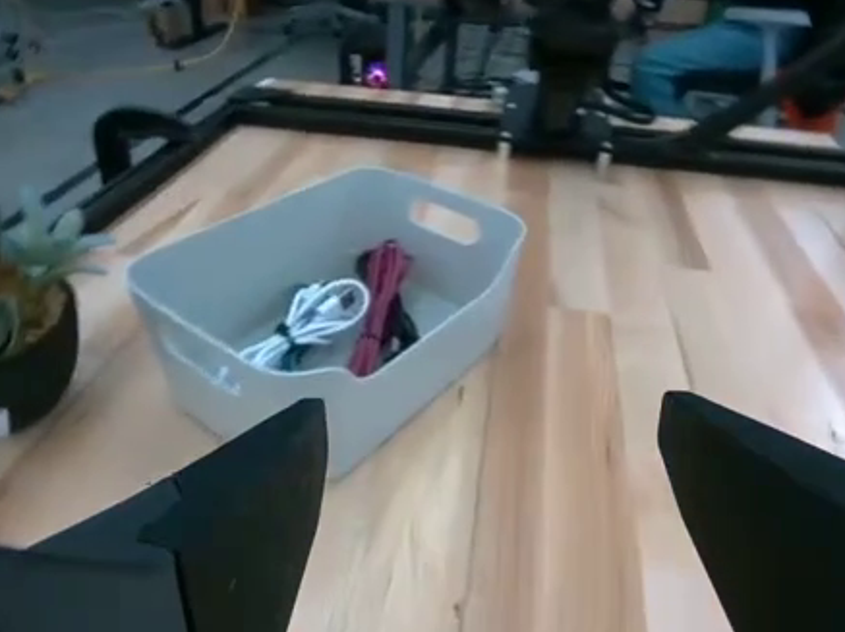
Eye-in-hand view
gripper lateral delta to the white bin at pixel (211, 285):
left by 141 millimetres
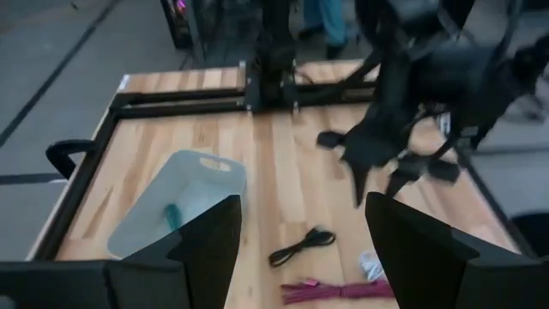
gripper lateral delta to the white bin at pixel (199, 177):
left by 154 millimetres
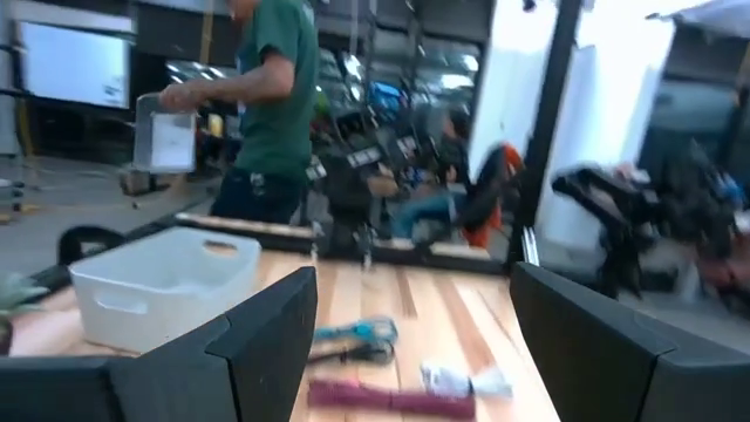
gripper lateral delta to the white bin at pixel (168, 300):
left by 223 millimetres
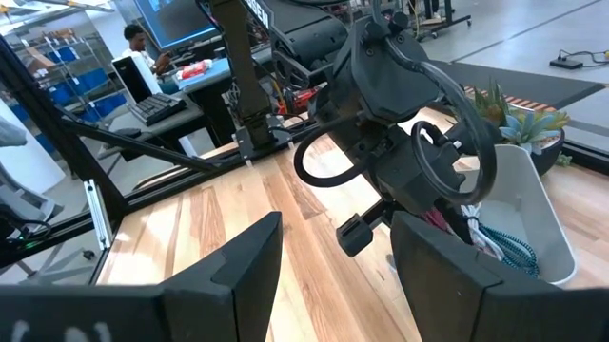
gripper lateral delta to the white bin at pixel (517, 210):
right by 238 millimetres
